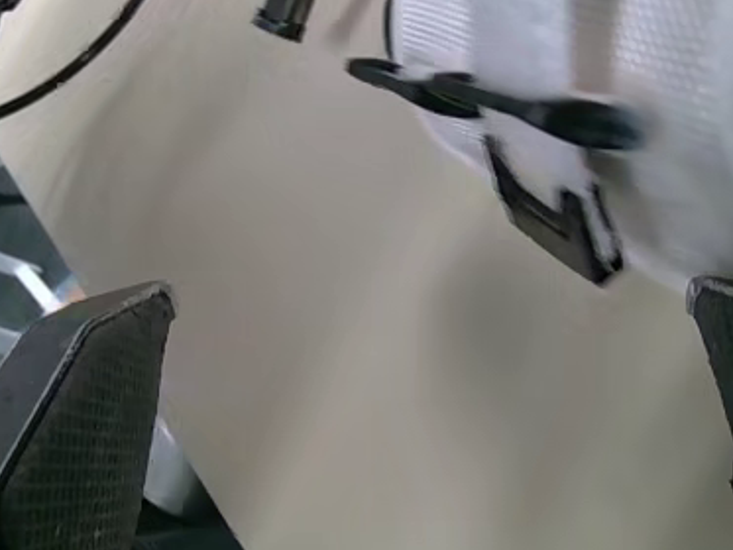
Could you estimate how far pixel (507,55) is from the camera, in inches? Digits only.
3.7
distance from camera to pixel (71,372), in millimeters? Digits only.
72
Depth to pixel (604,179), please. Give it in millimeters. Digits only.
98
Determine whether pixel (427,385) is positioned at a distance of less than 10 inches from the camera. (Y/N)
Y.
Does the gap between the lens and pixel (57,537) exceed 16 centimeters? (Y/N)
N.
